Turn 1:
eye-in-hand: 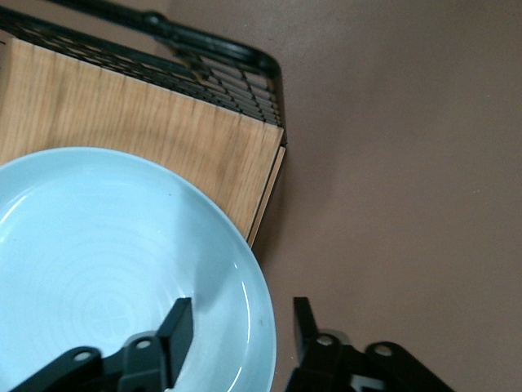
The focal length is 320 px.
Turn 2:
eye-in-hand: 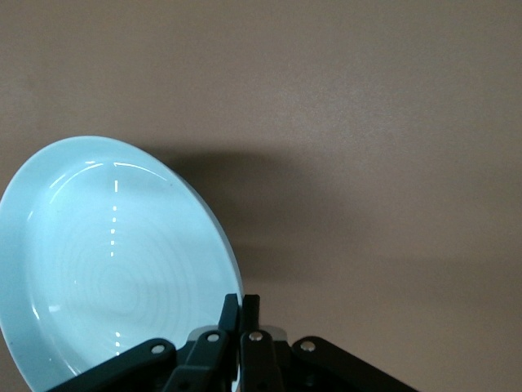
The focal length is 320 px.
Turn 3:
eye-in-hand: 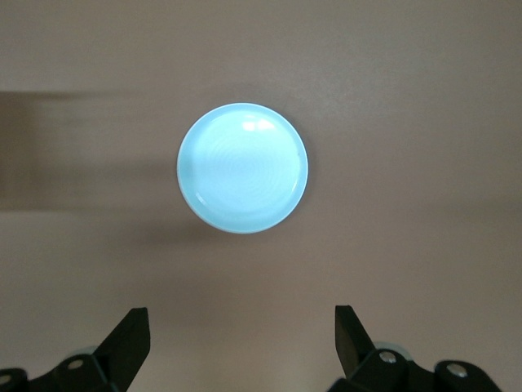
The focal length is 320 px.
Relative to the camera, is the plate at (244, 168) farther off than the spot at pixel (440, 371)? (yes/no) Yes.
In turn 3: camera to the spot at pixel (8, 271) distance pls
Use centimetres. The spot at pixel (8, 271) sits about 49.4 cm away.
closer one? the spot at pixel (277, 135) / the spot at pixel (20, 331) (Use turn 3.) The spot at pixel (277, 135) sits closer.
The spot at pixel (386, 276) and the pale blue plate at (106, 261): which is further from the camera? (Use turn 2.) The spot at pixel (386, 276) sits farther back.
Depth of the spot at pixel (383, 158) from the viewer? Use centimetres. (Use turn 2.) Depth: 23.4 cm.
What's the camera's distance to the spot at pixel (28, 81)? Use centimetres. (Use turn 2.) Estimated at 23.6 cm.
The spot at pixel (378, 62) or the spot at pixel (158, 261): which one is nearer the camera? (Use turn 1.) That would be the spot at pixel (158, 261).
